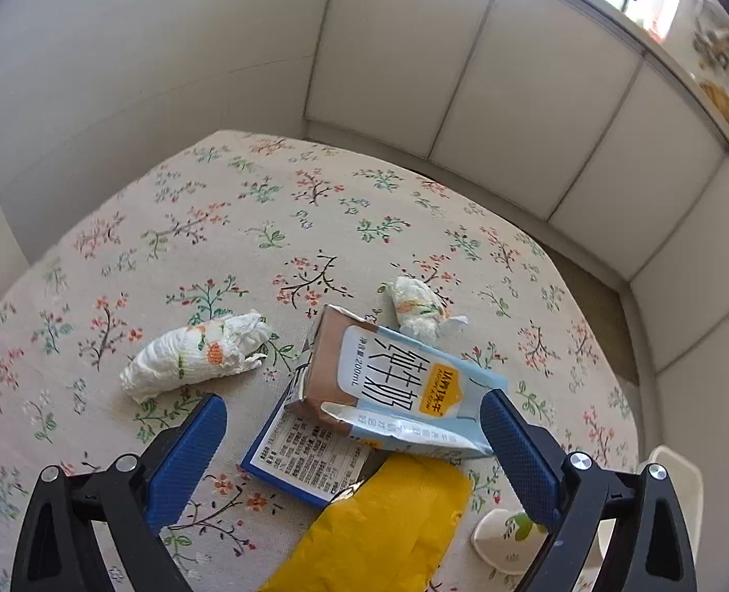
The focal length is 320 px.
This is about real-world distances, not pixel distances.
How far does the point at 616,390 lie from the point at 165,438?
1.266ft

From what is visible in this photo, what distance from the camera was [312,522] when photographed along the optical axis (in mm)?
134

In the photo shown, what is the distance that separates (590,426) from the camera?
8.36 inches

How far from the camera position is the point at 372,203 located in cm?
29.4

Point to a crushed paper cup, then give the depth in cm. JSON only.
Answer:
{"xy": [502, 540], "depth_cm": 12.2}

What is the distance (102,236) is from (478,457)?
1.088 ft

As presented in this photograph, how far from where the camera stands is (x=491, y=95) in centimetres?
64.2

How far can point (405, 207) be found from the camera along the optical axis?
0.302 m

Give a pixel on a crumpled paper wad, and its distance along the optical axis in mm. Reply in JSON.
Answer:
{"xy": [195, 354], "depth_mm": 144}

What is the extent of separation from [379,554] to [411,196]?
0.308 metres

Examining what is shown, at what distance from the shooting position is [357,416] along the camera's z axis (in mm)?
137

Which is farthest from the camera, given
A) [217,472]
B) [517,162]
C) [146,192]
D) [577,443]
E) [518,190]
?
[518,190]

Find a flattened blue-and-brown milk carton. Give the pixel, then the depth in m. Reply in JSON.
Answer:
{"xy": [391, 385], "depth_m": 0.154}

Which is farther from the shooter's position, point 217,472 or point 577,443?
point 577,443

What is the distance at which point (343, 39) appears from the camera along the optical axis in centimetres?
64.6

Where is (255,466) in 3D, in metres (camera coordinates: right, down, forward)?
(-0.052, 0.083, 0.132)

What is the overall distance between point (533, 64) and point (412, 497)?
0.869 metres

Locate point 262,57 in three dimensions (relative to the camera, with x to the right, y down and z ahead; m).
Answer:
(-0.213, -0.520, 0.519)

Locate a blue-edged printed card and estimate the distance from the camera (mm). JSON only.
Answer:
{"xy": [308, 455], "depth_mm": 145}

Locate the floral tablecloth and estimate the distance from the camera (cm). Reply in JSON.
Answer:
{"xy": [257, 215], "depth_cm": 25.4}

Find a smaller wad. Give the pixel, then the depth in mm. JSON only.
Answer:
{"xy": [417, 305], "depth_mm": 208}

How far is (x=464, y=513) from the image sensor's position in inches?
5.96

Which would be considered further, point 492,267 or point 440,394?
point 492,267
